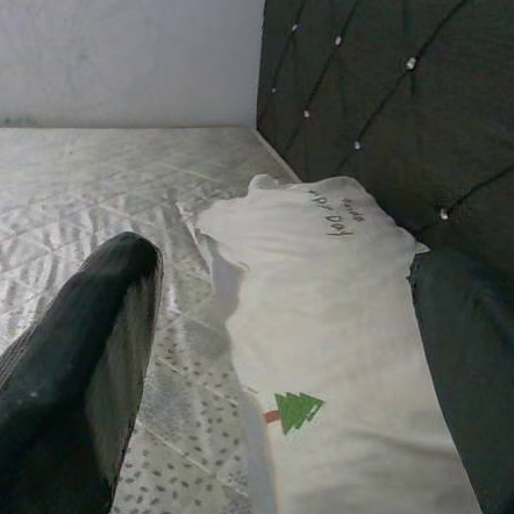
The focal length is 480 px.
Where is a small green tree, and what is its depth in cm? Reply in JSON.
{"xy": [298, 408], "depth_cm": 46.3}
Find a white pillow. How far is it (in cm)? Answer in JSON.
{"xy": [329, 358], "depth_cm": 48.8}
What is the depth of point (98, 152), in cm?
132.7
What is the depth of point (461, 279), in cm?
8.4
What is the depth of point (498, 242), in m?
0.599
